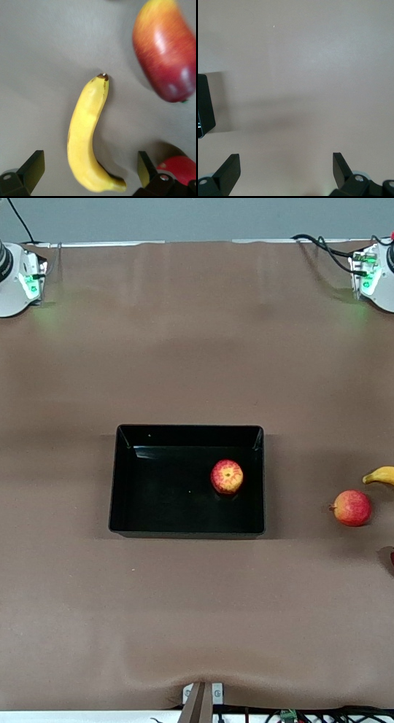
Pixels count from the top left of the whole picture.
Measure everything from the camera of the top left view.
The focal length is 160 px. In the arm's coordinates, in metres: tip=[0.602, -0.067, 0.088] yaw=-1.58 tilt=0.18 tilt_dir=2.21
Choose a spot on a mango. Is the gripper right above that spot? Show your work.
Mango: at (168, 49)
Spot straight below the gripper: (102, 127)
Offset right in the image ≈ 0.079 m
Offset up in the image ≈ 0.111 m
Image right, in the arm's axes = (cos(yaw), sin(yaw)) = (cos(-1.58), sin(-1.58)) = (-0.009, -1.000)
Image up, in the arm's axes = (-sin(yaw), cos(yaw)) = (1.000, -0.009)
Move = offset right × image right + offset up × image up = 0.079 × (-0.009, -1.000) + 0.111 × (1.000, -0.009) = (0.110, -0.080) m
Goal = tip + move = (0.602, -0.067) + (0.110, -0.080) = (0.712, -0.147) m
Length of the move = √(0.110² + (-0.080)²) = 0.136 m
Lined up (within 0.02 m)? 0.136 ≥ 0.02, so no
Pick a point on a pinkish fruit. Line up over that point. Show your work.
Pinkish fruit: at (181, 169)
Spot straight below the gripper: (102, 127)
Offset right in the image ≈ 0.107 m
Offset up in the image ≈ -0.036 m
Image right, in the arm's axes = (cos(yaw), sin(yaw)) = (cos(-1.58), sin(-1.58)) = (-0.009, -1.000)
Image up, in the arm's axes = (-sin(yaw), cos(yaw)) = (1.000, -0.009)
Move = offset right × image right + offset up × image up = 0.107 × (-0.009, -1.000) + (-0.036) × (1.000, -0.009) = (-0.037, -0.107) m
Goal = tip + move = (0.602, -0.067) + (-0.037, -0.107) = (0.565, -0.174) m
Length of the move = √((-0.037)² + (-0.107)²) = 0.113 m
Lined up before the move (within 0.02 m)? 0.113 ≥ 0.02, so no
